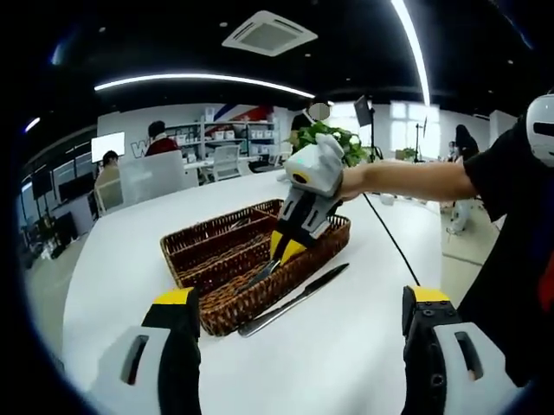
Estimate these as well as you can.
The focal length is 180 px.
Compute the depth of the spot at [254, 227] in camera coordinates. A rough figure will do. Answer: About 40 cm.
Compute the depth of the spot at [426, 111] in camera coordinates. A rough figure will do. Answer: About 323 cm.
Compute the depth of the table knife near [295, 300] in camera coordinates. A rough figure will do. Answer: About 25 cm.
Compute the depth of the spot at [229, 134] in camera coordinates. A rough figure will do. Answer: About 435 cm.
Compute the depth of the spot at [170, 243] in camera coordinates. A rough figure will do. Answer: About 33 cm.
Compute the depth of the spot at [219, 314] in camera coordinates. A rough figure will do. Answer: About 17 cm.
